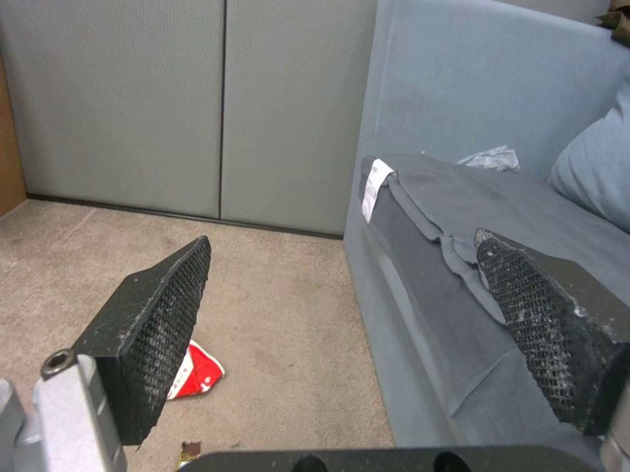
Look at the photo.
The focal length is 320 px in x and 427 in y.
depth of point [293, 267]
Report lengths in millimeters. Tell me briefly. Looks like 967 millimetres.
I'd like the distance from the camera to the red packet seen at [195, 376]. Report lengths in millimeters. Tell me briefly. About 591 millimetres.
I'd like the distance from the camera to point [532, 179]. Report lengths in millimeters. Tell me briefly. Close to 740 millimetres.
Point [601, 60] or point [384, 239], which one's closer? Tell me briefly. Point [384, 239], by the look of it.
